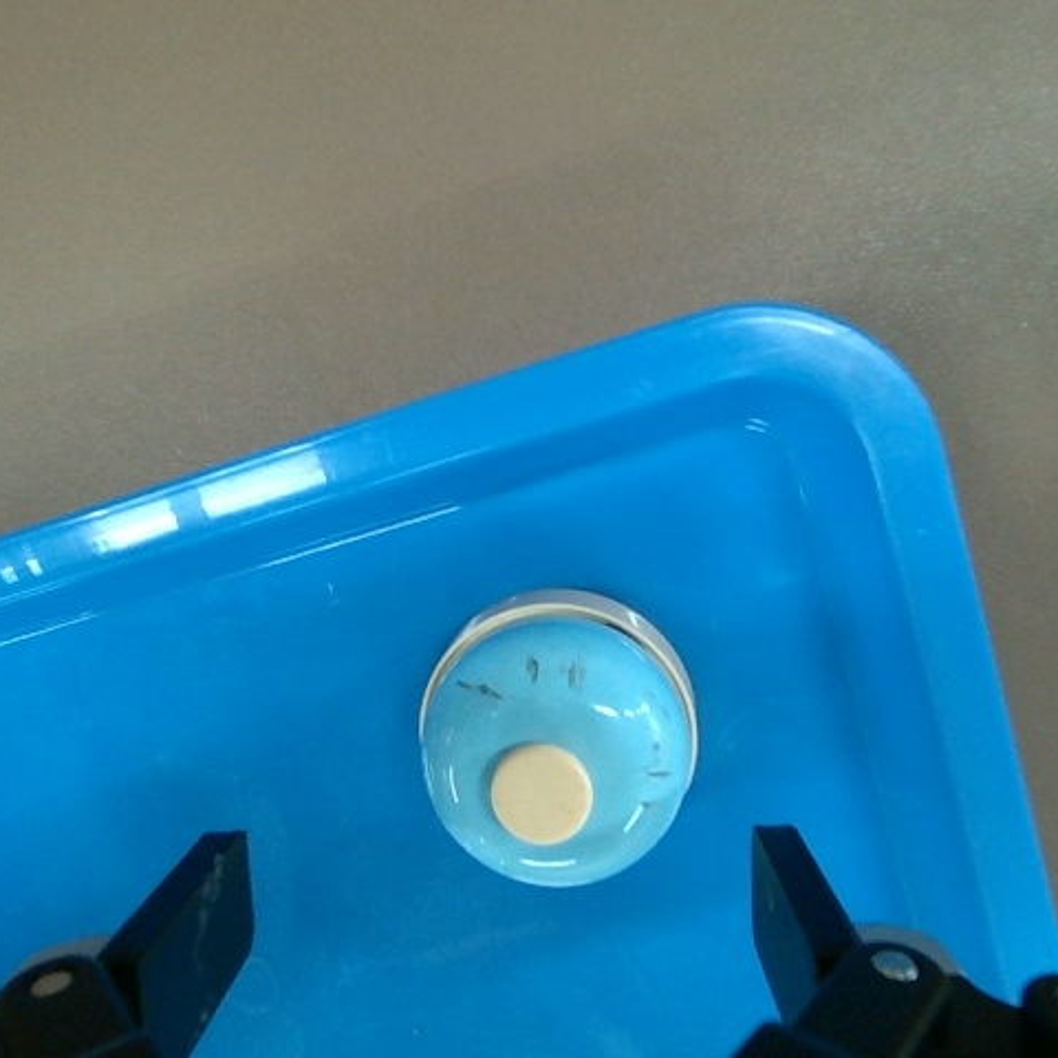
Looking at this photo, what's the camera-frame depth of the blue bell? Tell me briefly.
Somewhere near 16.8 cm.
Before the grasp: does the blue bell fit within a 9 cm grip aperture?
Yes.
